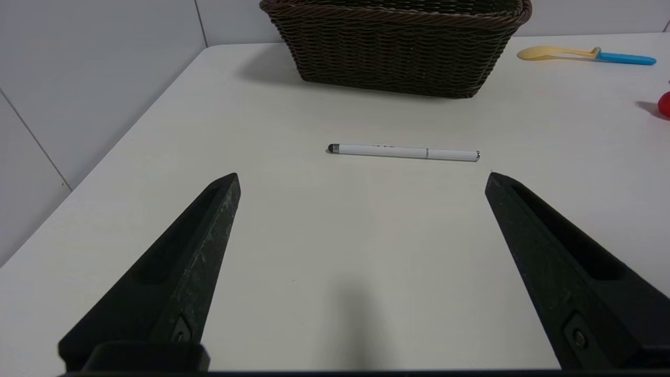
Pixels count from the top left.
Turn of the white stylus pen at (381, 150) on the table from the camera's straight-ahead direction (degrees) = 80 degrees
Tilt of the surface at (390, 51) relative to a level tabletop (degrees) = 77 degrees
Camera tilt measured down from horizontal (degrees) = 44 degrees
